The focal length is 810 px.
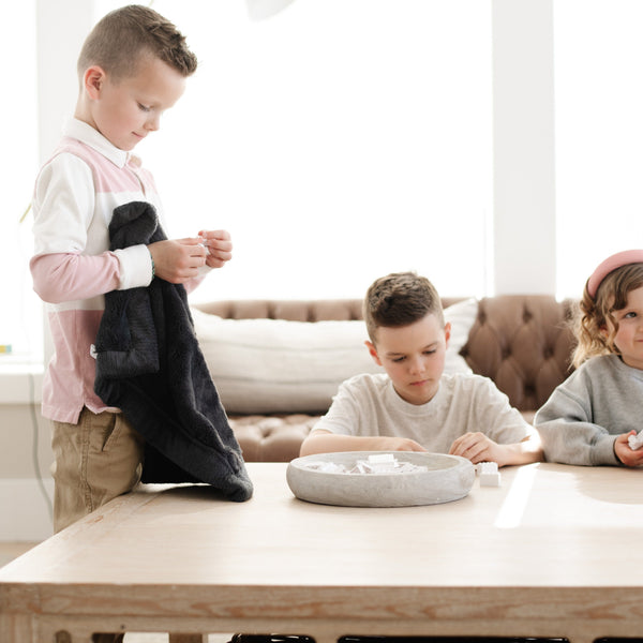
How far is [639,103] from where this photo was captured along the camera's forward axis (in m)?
3.30

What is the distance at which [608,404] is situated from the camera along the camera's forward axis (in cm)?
161

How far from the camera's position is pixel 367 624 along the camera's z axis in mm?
785

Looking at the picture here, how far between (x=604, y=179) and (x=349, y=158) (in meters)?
1.05

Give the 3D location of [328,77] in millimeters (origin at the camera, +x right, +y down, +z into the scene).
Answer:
(30, -1039, 3453)

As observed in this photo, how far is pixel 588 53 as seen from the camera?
131 inches

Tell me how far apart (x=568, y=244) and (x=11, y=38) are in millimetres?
2522

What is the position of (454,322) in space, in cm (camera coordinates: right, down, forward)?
(48, 0, 292)

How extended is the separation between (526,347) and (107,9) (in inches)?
87.0

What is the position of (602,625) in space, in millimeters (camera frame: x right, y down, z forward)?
(266, 287, 767)

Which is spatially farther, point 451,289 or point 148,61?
point 451,289

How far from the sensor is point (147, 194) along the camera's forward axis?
144 centimetres

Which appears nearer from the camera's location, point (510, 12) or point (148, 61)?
point (148, 61)

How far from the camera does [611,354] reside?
1679 mm

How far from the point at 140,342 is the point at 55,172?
0.99 ft

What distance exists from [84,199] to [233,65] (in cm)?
240

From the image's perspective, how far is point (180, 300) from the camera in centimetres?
126

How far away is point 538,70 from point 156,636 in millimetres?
2475

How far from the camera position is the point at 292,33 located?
345cm

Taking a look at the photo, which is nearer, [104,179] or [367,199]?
[104,179]

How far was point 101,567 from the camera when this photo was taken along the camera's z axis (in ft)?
2.84
